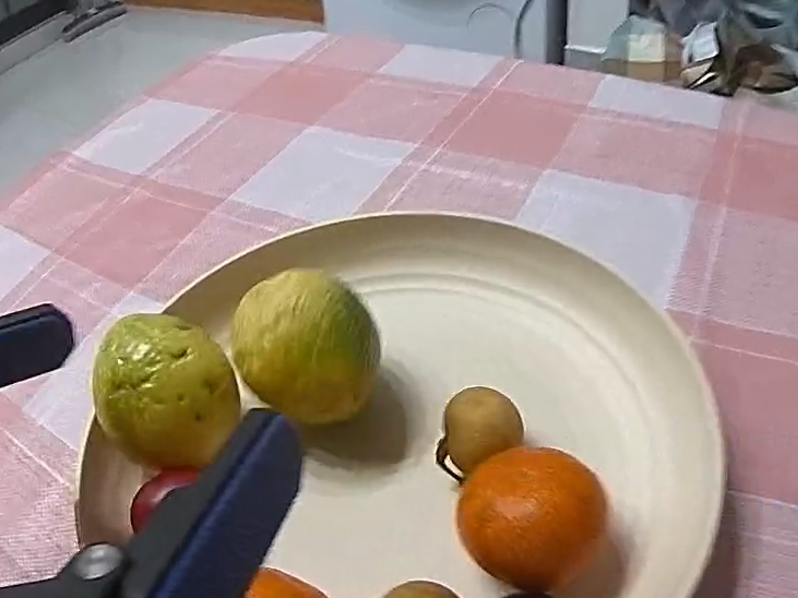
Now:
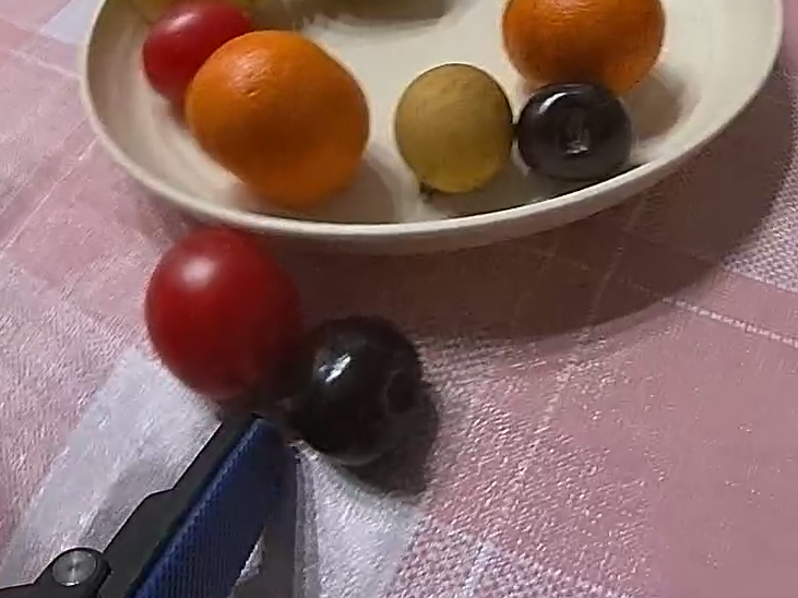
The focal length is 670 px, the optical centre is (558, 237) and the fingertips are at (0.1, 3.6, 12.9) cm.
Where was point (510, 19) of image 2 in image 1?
[463, 517]
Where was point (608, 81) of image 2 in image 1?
[554, 586]
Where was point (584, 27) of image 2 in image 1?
[527, 543]
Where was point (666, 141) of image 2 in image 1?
out of view
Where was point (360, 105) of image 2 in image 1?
out of view
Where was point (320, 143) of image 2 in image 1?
out of view
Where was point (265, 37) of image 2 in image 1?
[249, 583]
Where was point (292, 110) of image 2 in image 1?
out of view
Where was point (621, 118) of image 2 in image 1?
out of view
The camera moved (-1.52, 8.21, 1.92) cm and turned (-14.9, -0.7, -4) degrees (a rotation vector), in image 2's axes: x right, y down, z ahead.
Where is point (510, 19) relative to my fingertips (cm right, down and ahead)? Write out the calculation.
Match in image 1: (463, 517)
Lens distortion: too large to triangulate
Estimated depth ~ 15.9 cm
Right of the camera ~ -1.2 cm
Down from the camera ~ -5.4 cm
Offset = (right, down, depth) - fingertips = (-1.2, -5.4, 15.9) - (0.1, 3.6, 12.9) = (-1.3, -9.0, 3.0) cm
Between the fingers? no
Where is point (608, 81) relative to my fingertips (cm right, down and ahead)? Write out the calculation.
Match in image 1: (554, 586)
Lens distortion: too large to triangulate
Estimated depth ~ 15.7 cm
Right of the camera = (x - centre x) * depth / focal length = (608 - 558) * 15.7 / 670 = 1.2 cm
Down from the camera = (y - centre y) * depth / focal length = (81 - 237) * 15.7 / 670 = -3.7 cm
Offset = (right, down, depth) - fingertips = (1.2, -3.7, 15.7) - (0.1, 3.6, 12.9) = (1.1, -7.3, 2.8) cm
Between the fingers? no
